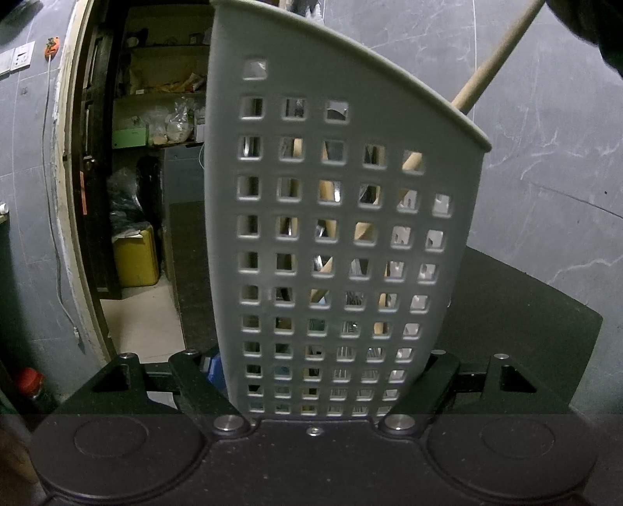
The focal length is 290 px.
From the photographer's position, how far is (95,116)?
1015mm

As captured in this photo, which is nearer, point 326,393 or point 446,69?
point 326,393

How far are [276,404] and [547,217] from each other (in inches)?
18.44

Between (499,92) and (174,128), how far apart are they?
74.44 inches

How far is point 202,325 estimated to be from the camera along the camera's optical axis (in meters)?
0.20

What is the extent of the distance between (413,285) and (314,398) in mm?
47

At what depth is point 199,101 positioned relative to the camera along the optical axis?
1.63m

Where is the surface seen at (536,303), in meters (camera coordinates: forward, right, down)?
(0.282, 0.282, 0.044)

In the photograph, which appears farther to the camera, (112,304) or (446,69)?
(112,304)

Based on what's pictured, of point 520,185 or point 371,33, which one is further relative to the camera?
point 371,33

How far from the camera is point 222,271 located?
0.07 metres

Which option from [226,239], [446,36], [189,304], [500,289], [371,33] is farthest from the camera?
[371,33]

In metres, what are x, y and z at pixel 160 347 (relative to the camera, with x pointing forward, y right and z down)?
(1.103, -0.652, 0.340)

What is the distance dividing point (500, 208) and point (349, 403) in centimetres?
47.4

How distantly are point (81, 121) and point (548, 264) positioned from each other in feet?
5.99

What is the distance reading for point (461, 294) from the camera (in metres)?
0.29

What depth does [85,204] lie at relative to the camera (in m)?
1.16

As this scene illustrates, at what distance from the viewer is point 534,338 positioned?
0.698 ft

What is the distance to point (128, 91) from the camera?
1326mm

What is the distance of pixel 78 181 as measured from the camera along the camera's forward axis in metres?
0.68

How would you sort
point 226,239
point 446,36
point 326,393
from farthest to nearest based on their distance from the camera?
point 446,36 > point 326,393 > point 226,239

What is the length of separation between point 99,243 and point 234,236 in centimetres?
165.1

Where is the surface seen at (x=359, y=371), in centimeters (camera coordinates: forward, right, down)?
(8.0, 1.4, 3.0)
